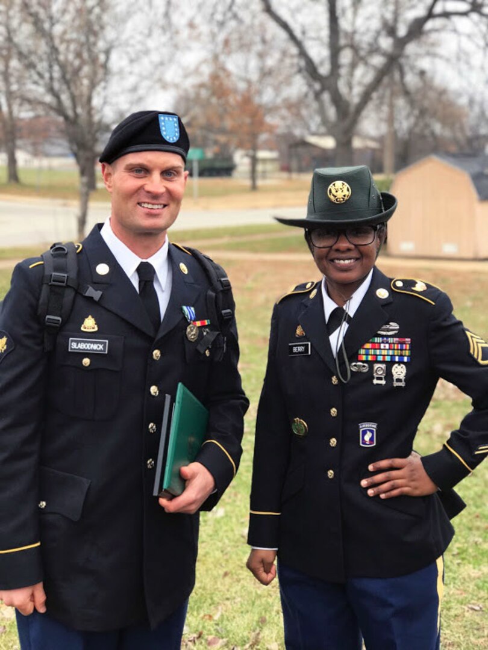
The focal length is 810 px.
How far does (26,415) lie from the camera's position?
221 cm

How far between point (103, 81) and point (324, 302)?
13560 mm

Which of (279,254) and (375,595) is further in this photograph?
(279,254)

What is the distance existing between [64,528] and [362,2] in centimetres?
1959

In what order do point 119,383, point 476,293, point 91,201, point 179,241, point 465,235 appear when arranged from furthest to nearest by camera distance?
point 91,201 → point 179,241 → point 465,235 → point 476,293 → point 119,383

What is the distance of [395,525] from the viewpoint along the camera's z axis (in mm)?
2441

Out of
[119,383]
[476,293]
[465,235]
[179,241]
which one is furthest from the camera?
[179,241]

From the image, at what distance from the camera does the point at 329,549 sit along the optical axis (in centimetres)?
247

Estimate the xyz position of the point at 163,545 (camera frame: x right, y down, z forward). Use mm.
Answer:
(-241, 662, 2422)

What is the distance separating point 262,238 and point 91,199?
54.7 feet

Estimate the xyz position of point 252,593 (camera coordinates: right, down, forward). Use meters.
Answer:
(0.05, 1.40, 4.19)

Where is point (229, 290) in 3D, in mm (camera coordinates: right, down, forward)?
(-46, -111, 2635)

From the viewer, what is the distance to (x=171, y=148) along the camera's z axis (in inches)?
93.4

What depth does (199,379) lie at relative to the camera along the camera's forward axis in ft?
8.17

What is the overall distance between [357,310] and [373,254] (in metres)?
0.18

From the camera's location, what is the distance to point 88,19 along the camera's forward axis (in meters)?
14.2

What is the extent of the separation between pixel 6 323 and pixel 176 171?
2.19ft

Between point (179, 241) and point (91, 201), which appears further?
point (91, 201)

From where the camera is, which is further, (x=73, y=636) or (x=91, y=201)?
(x=91, y=201)

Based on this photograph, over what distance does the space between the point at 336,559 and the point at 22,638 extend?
96cm

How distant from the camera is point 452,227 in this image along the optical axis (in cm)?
1653

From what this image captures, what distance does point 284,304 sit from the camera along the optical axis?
2.67m

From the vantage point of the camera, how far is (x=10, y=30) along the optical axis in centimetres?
1479
